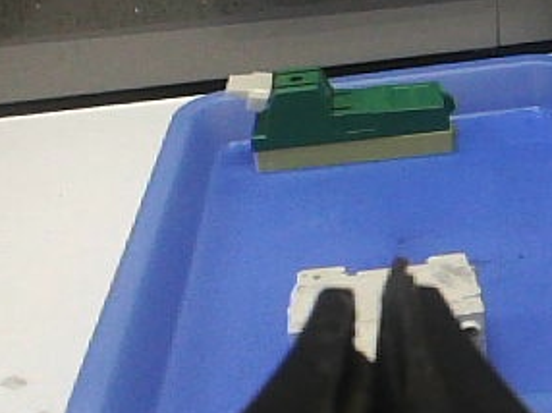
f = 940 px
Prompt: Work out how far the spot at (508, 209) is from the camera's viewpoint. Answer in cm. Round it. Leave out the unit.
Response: 48

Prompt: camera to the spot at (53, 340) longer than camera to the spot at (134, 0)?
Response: no

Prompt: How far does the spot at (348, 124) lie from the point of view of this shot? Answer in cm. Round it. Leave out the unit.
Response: 54

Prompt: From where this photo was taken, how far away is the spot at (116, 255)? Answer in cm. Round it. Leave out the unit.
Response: 51

